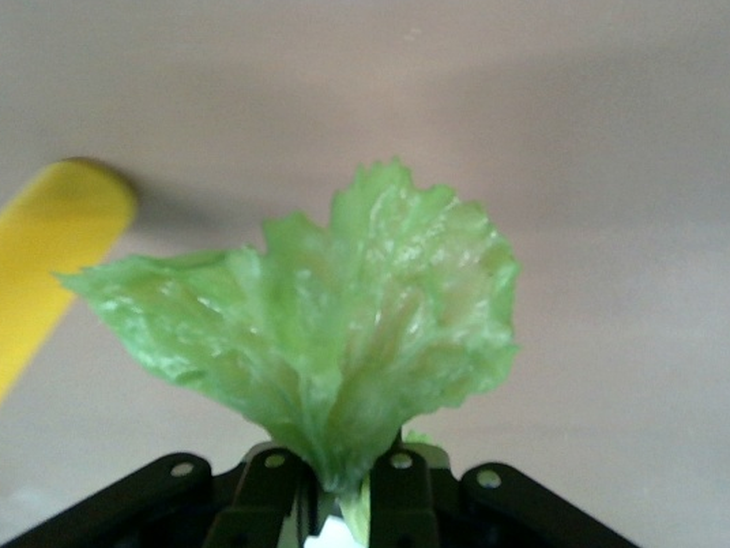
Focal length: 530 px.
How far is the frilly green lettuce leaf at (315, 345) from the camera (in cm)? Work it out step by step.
Real size ≈ 6.3 cm
Endpoints: (271, 221), (363, 477)
Size in pixels = √((363 - 271)² + (477 - 221)²) = 272 px
Depth = focal length × real size / size in pixels = 530 × 6.3 / 272 = 12.3 cm
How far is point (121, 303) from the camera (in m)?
0.124
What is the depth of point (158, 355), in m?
0.123
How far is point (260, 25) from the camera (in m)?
0.203
